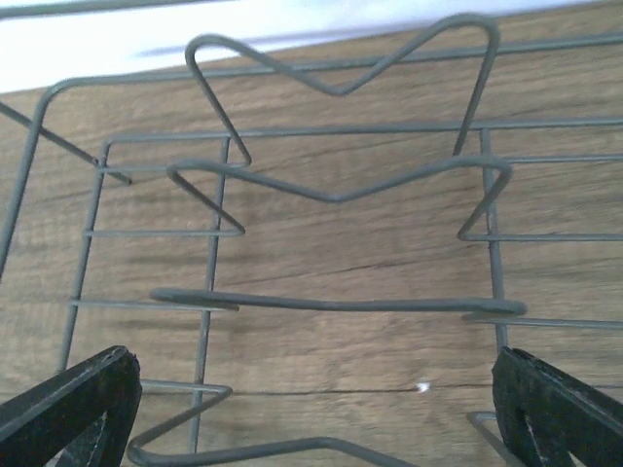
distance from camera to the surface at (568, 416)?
About 2.6 inches.
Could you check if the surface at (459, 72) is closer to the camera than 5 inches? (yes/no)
No.
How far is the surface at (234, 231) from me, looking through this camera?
About 7.0 inches.
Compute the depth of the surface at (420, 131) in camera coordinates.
About 6.9 inches.
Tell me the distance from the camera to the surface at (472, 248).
About 6.2 inches.
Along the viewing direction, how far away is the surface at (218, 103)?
About 7.5 inches.
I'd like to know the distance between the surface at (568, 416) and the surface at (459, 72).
About 6.2 inches.
